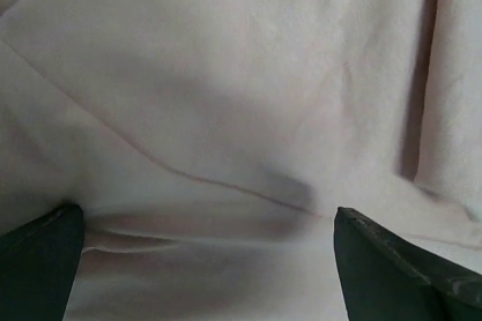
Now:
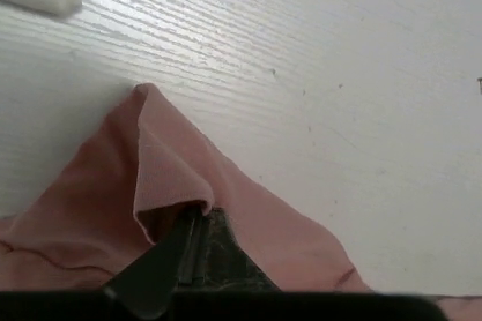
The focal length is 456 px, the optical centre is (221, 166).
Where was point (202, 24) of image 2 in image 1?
out of view
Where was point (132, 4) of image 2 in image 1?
out of view
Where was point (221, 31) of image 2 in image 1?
out of view
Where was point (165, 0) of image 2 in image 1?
out of view
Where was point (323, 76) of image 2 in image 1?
out of view
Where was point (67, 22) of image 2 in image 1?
out of view
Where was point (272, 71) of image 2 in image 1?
out of view
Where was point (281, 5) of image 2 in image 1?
out of view
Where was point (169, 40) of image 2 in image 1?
out of view
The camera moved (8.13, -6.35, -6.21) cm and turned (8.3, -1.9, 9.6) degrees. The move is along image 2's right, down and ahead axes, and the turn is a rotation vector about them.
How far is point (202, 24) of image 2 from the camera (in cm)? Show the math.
Same point in image 1: out of view, so can't triangulate
Estimated depth ~ 20.0 cm
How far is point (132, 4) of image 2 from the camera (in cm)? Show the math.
Same point in image 1: out of view, so can't triangulate
Estimated depth ~ 19.0 cm
